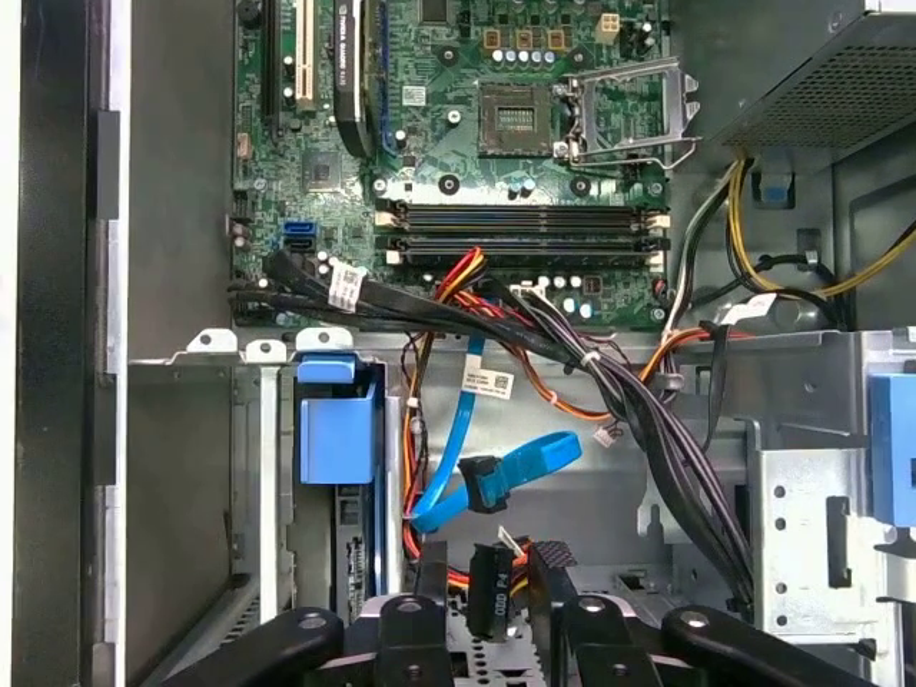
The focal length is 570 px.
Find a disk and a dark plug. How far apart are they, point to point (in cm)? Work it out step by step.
Disk: pixel (337, 431), depth ≈ 17.5 cm
Dark plug: pixel (487, 608), depth ≈ 15.3 cm
Difference in the image plane ≈ 6.4 cm
Depth difference = 17.5 - 15.3 = 2.2 cm
Total distance = sqrt(difference in the image plane^2 + depth difference^2) = sqrt(6.4^2 + 2.2^2) = 6.8 cm
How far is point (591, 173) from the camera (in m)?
0.323
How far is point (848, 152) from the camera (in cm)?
30.8
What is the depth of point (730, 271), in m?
0.334
